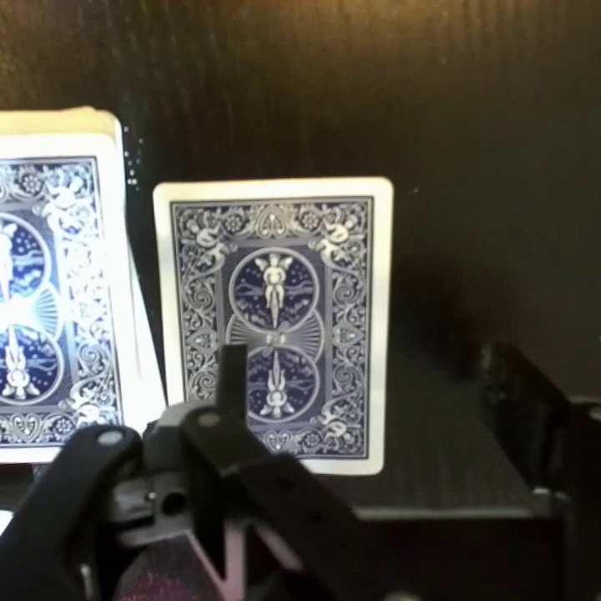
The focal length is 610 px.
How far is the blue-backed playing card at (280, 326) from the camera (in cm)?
17.6
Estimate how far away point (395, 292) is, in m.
0.17
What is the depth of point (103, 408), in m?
0.18
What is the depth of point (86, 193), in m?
0.16
